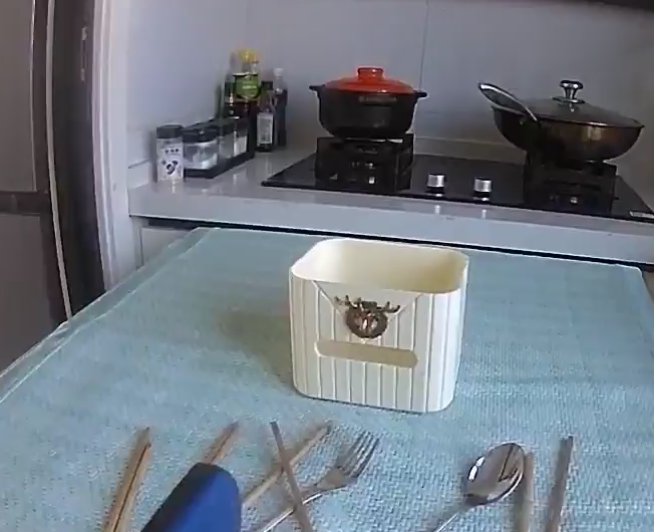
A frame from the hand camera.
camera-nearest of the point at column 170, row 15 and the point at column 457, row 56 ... The point at column 170, row 15.
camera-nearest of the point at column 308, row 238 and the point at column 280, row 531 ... The point at column 280, row 531.
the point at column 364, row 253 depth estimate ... 66.0 centimeters.
